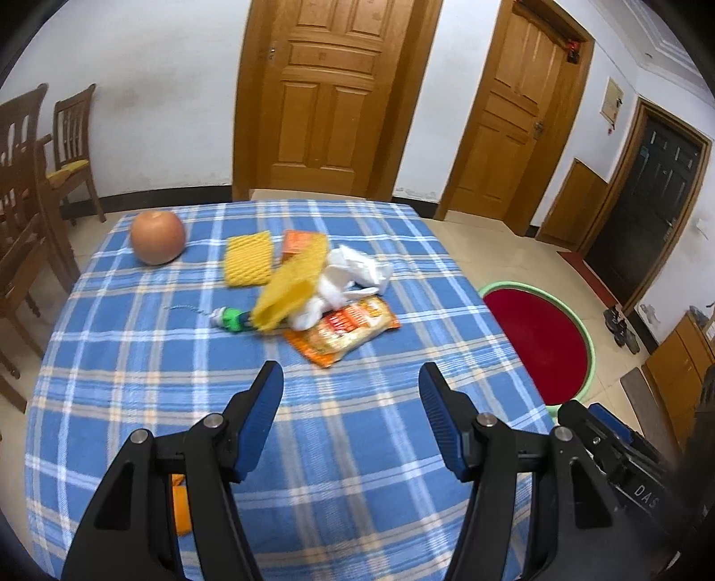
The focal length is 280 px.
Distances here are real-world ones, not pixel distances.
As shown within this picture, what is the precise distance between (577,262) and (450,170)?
1754mm

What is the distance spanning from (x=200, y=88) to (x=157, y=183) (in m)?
0.642

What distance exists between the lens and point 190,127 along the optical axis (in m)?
1.092

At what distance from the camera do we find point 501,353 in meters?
0.278

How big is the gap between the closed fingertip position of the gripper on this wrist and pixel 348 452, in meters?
0.096

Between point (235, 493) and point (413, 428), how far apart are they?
0.147 meters

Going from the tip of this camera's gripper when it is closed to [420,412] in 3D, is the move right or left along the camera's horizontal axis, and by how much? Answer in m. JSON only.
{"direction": "right", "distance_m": 0.057}

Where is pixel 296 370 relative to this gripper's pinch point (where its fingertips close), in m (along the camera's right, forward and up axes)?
(-0.049, 0.094, -0.029)

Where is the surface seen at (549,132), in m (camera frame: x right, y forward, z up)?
(1.567, 1.489, 1.306)

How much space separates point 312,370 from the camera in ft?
0.748

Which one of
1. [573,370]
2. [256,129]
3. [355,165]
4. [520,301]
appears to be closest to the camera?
[573,370]

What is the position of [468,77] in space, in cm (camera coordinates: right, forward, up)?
(66.2, 111.7, 127.4)

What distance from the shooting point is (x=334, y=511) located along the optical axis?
0.478 feet

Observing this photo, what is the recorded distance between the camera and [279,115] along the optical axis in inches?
53.48

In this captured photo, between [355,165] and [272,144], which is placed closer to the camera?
[272,144]

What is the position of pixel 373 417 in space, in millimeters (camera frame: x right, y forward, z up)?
(16, 206, -98)

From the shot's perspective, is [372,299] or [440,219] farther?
[440,219]

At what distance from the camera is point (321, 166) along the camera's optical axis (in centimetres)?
166.3

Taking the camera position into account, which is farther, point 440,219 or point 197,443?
point 440,219

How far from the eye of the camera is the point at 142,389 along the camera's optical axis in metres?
0.173

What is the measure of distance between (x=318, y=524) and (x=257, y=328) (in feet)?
0.541

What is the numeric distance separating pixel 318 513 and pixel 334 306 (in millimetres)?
172

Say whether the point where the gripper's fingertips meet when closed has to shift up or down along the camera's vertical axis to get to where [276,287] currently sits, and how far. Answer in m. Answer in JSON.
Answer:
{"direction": "up", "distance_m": 0.042}

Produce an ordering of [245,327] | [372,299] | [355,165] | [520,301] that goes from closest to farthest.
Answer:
[245,327], [372,299], [520,301], [355,165]

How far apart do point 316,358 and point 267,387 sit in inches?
5.19

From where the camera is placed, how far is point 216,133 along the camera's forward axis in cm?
116.9

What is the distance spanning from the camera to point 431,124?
1340 mm
